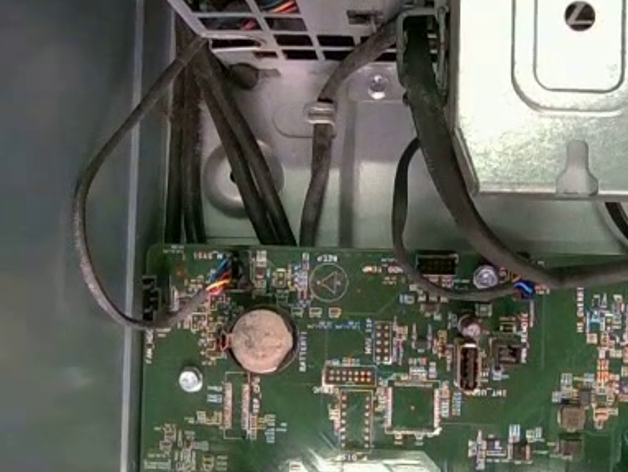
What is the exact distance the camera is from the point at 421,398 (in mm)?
205

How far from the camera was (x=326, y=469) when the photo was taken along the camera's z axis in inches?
8.20

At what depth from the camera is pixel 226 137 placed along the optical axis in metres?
0.226

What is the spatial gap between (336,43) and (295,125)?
0.129 ft

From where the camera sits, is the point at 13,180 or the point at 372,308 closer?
the point at 13,180

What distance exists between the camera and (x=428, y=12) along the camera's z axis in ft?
0.488

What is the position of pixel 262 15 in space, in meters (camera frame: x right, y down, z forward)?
(-0.014, -0.061, 0.185)

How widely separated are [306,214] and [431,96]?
0.315ft

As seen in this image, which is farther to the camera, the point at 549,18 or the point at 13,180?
the point at 13,180

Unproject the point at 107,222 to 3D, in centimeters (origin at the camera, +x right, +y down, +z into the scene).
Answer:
(-6.0, -0.4, 20.0)

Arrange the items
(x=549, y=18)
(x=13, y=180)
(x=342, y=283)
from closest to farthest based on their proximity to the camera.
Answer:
1. (x=549, y=18)
2. (x=13, y=180)
3. (x=342, y=283)

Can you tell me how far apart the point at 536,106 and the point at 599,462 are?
0.130 metres

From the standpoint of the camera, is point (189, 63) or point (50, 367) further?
point (189, 63)

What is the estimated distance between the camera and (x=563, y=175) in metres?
0.124

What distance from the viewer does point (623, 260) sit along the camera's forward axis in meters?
0.193

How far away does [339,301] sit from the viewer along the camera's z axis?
21.1 centimetres

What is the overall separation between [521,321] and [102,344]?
12.8 cm

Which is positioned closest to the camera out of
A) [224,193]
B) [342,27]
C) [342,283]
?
[342,27]

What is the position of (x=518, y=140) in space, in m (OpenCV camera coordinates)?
(0.040, -0.019, 0.125)

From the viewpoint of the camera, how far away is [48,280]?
17.0 cm

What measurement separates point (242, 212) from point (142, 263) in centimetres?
3.8

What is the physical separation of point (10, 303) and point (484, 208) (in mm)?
143

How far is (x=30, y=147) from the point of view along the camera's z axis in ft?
0.531
